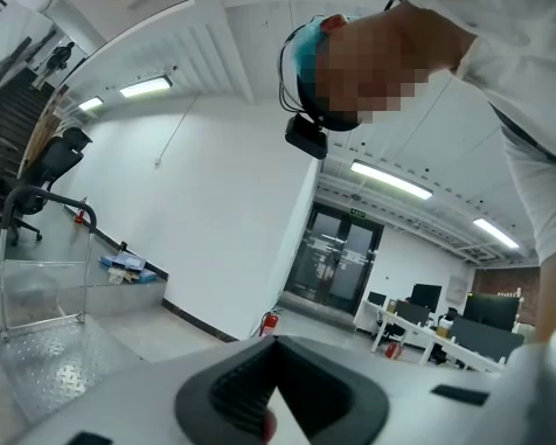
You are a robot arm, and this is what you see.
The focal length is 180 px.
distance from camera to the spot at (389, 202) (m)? about 3.110 meters
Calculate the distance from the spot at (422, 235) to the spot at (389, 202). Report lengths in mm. about 1376 millimeters
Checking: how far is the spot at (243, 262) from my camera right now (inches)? about 62.1 inches
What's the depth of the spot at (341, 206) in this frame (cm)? about 414.5 centimeters
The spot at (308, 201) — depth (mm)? about 2863 millimeters
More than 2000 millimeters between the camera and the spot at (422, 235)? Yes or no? yes
